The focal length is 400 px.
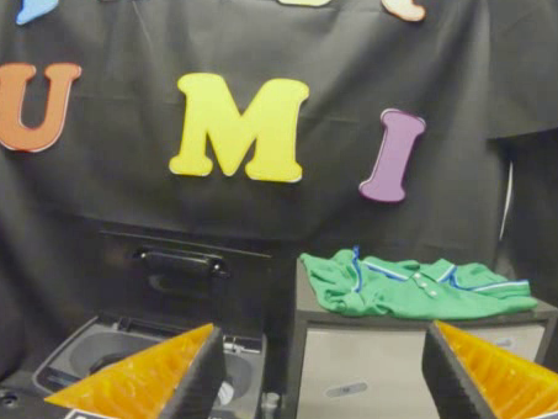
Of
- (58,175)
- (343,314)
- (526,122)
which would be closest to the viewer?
(343,314)

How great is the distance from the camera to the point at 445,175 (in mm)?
1068

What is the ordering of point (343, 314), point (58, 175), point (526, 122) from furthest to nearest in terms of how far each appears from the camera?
point (58, 175)
point (526, 122)
point (343, 314)

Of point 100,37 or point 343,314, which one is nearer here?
point 343,314

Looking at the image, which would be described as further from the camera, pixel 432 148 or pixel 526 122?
pixel 432 148

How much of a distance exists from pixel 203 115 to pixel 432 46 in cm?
72.3

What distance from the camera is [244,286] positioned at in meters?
1.116

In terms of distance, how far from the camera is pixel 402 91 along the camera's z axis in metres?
1.057

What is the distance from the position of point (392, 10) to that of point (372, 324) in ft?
3.462

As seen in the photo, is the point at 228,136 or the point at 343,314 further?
the point at 228,136

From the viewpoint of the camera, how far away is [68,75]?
3.299ft

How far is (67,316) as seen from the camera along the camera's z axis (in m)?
1.111

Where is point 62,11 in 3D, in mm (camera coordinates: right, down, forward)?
(-725, -684, 966)

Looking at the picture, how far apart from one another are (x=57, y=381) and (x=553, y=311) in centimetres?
80.3

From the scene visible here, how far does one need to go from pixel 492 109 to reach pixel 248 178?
2.524 ft

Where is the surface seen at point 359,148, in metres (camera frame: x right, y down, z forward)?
(0.221, -0.193, 1.074)

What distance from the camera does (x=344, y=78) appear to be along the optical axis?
103.4 centimetres

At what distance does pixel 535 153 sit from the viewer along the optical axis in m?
0.893

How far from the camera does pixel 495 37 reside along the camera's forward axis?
101.1 centimetres

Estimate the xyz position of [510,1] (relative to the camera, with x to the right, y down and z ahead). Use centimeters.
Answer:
(70.0, -73.0, 90.5)

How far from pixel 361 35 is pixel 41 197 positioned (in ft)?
3.638

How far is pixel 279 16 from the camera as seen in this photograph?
1.013 metres

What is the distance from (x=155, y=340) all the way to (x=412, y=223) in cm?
78.3
